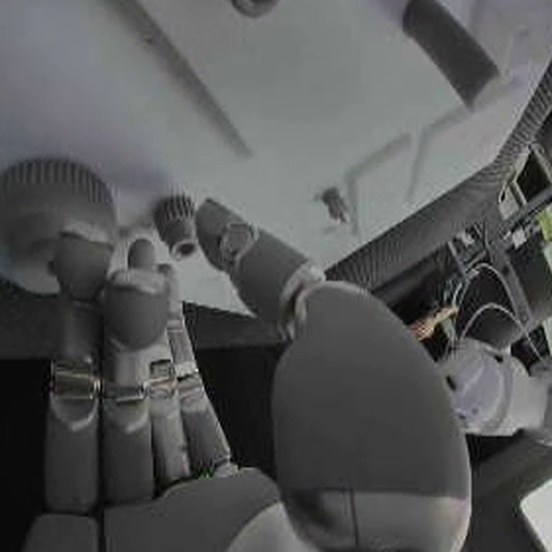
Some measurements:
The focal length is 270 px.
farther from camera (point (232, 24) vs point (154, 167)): point (154, 167)
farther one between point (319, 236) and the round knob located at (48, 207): point (319, 236)
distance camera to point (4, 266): 7.1 cm
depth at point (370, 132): 15.2 cm
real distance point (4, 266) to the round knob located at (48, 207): 3.4 cm
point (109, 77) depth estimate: 6.8 cm
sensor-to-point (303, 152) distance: 14.4 cm
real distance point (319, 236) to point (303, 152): 11.4 cm
